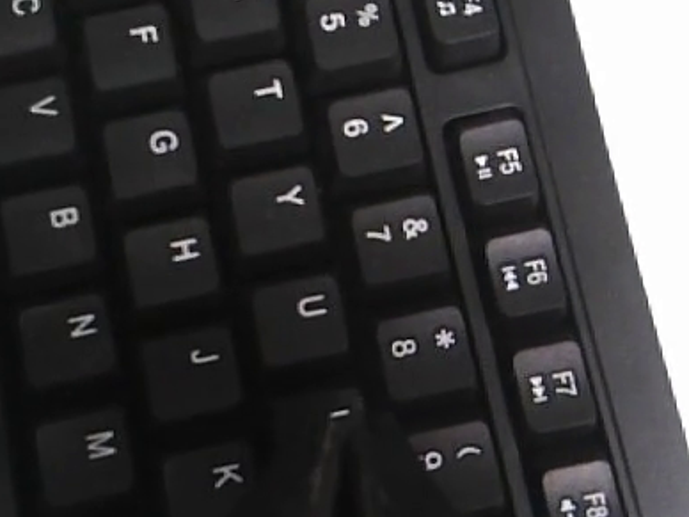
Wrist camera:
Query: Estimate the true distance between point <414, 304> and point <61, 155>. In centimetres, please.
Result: 6.6 cm
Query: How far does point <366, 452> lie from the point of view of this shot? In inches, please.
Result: 4.0 in
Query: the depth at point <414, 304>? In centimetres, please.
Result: 14.8 cm
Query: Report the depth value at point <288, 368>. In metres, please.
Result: 0.146 m
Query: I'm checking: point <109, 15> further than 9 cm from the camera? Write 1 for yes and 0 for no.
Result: 1
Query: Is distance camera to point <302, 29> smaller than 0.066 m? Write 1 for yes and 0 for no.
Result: 0
